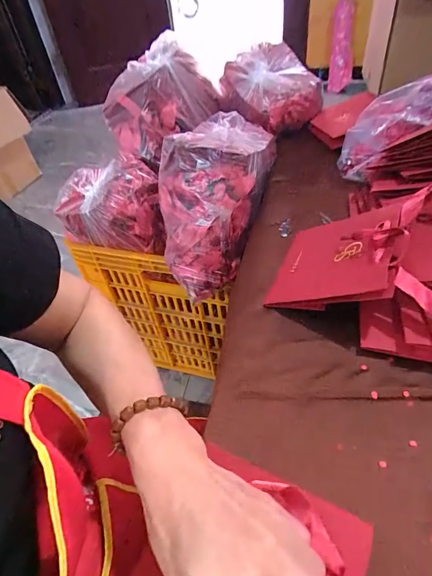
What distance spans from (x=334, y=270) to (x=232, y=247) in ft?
0.676

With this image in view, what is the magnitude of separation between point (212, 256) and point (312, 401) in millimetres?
309

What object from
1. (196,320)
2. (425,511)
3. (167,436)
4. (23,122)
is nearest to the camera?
(167,436)

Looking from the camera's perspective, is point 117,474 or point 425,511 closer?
point 425,511

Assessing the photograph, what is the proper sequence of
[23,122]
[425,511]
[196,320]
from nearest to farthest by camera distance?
[425,511], [196,320], [23,122]

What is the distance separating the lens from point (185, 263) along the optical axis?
0.603 m

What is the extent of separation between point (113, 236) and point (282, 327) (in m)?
0.413

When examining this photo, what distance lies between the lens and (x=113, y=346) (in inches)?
11.61

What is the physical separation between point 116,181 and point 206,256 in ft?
0.712

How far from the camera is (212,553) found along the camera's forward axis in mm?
185

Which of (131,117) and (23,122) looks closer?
(131,117)

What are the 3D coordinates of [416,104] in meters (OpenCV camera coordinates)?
(0.326, -0.299, 0.580)

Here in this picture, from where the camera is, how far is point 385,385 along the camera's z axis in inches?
12.99

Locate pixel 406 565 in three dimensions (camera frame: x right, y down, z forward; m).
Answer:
(0.130, 0.189, 0.244)

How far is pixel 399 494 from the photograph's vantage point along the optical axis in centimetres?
27.2

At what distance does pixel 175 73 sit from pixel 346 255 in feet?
1.654

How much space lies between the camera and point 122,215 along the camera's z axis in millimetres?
633

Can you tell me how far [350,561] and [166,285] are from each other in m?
0.566

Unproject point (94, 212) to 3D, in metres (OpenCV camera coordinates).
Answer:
(-0.220, -0.138, 0.646)

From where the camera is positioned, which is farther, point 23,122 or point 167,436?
point 23,122

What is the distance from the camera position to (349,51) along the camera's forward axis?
7.214 ft

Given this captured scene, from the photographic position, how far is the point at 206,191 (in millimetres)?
541

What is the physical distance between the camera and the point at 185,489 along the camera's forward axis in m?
0.210
